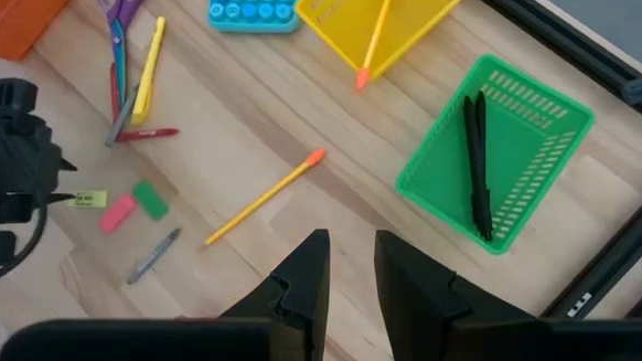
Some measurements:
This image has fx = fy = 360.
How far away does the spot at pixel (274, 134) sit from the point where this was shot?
About 41.0 centimetres
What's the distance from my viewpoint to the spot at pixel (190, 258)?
About 41.0 centimetres
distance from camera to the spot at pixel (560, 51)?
About 36.8 centimetres
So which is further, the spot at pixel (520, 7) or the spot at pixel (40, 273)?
The spot at pixel (40, 273)
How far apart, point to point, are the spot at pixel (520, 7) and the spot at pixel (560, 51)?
About 6.2 centimetres
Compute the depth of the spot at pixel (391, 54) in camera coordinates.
About 39.6 centimetres
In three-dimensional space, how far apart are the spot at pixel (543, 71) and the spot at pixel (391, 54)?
About 16.0 centimetres
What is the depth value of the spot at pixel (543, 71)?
About 37.5 centimetres
